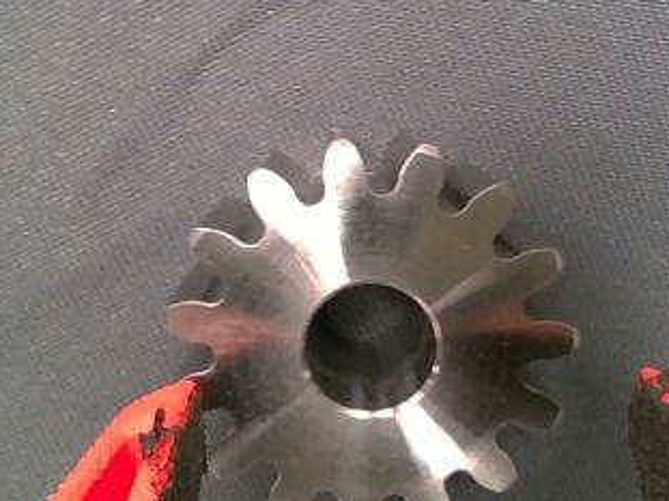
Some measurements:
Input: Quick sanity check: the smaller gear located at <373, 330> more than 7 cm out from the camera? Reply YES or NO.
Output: YES
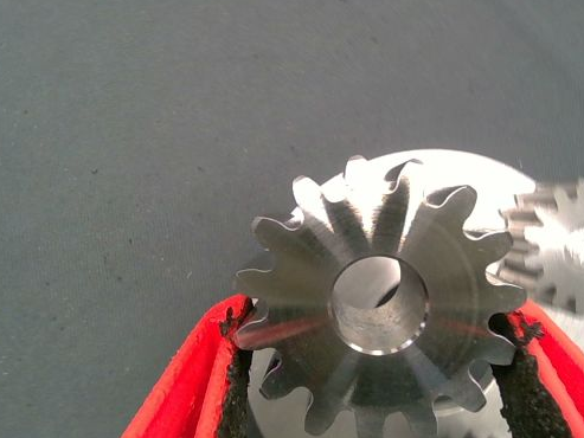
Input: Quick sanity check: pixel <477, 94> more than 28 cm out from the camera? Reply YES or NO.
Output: NO
